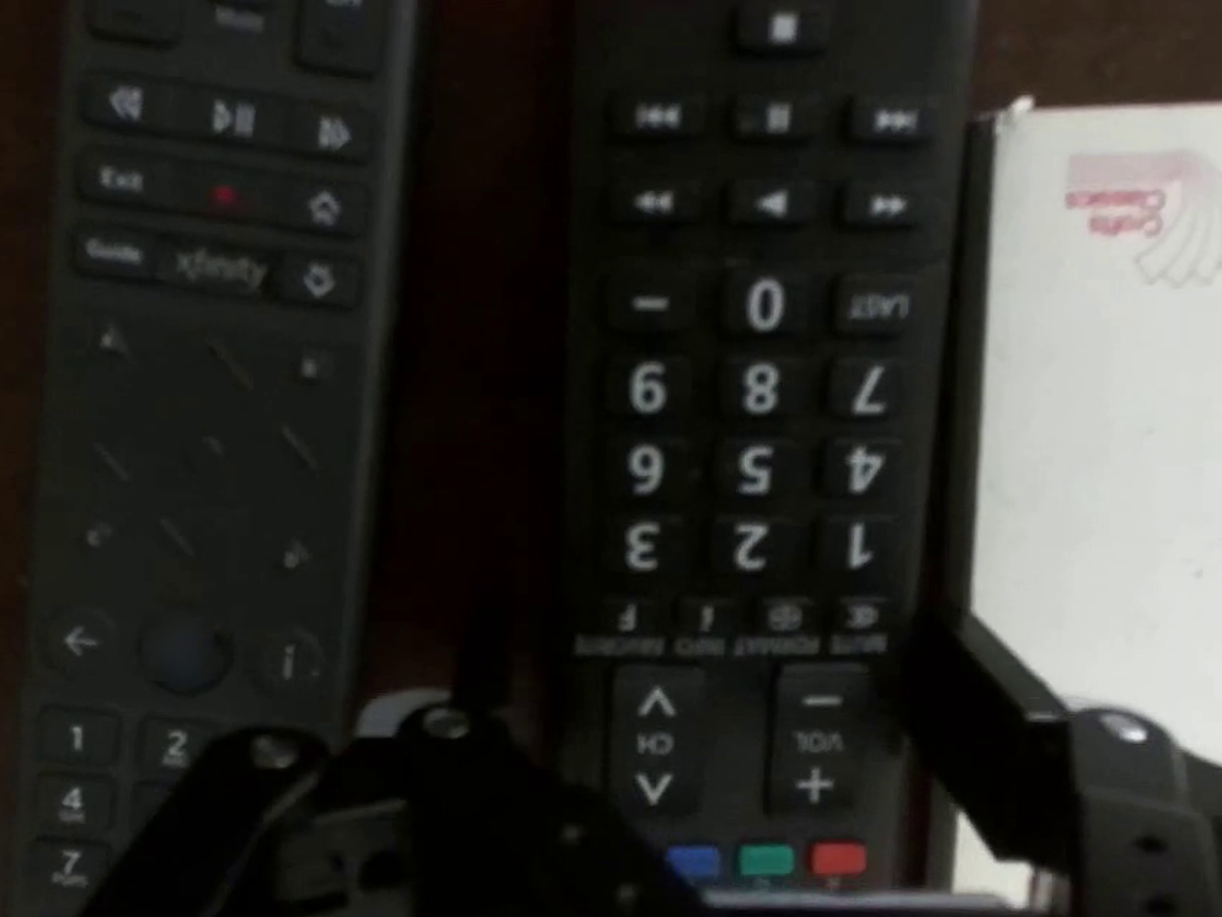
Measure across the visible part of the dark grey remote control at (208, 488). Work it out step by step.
Physical span ≈ 4.3 cm
Endpoints: (37, 478), (374, 499)
Apparent span = √((374 - 37)² + (499 - 478)²) = 338 px
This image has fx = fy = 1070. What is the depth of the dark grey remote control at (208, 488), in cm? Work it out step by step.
Depth = focal length · physical span / apparent span = 1070 · 4.3 / 338 = 13.6 cm
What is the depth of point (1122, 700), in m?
0.170
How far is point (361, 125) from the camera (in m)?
0.133
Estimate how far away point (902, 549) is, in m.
0.144
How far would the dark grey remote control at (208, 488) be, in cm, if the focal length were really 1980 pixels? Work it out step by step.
Depth = focal length · physical span / apparent span = 1980 · 4.3 / 338 = 25.2 cm
